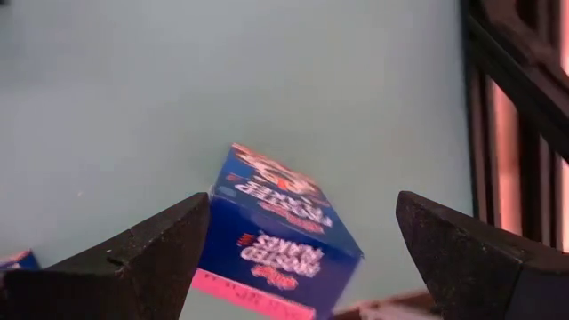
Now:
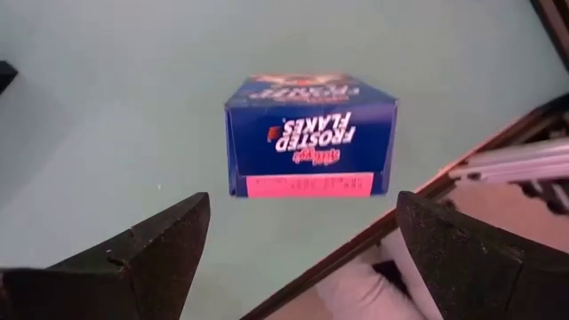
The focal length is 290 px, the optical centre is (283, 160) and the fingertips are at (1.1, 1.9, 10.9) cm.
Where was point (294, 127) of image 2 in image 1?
[267, 242]
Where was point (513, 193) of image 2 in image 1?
out of view
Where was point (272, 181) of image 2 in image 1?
[220, 282]
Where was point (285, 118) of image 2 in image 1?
[262, 231]
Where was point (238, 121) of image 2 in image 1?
[221, 214]
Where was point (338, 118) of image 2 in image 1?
[308, 250]
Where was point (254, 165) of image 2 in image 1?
[214, 262]
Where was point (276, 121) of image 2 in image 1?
[253, 229]
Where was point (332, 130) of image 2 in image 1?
[298, 258]
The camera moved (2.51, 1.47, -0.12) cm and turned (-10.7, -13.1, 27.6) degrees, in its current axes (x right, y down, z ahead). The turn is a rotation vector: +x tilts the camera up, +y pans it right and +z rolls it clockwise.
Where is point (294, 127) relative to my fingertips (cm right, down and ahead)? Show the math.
Same point in image 1: (267, 242)
Lens distortion: small
With the camera's turn undone = (267, 242) rotated by (10.7, 13.1, -27.6) degrees = (358, 171)
Parallax in x = 358 − 294 = 64 px
Pixels from centre = 358 − 283 = 75 px
Depth = (focal length × move right − pixels from centre × move ahead) / parallax = (290 × 2.51 − 75 × (-0.12)) / 64 = (727.9 − (-9)) / 64 = 736.9 / 64 = 11.5 cm
Right of the camera = (x − centre x) × depth / focal length = (294 − 283) × 11.5 / 290 = 0.4 cm
Down from the camera = (y − centre y) × depth / focal length = (127 − 160) × 11.5 / 290 = -1.3 cm
From the fingertips = (right, down, depth) − fingertips = (0.4, -1.3, 11.5) − (1.1, 1.9, 10.9) = (-0.7, -3.2, 0.6) cm
Between the fingers? no
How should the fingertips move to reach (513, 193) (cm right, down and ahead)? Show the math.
Same point in image 1: out of view, so can't triangulate
Depth ≈ 26.5 cm
Right of the camera ≈ 21.3 cm
Down from the camera ≈ 3.1 cm
From the fingertips = (right, down, depth) − fingertips = (21.3, 3.1, 26.5) − (1.1, 1.9, 10.9) = (20.2, 1.2, 15.6) cm
Between the fingers? no
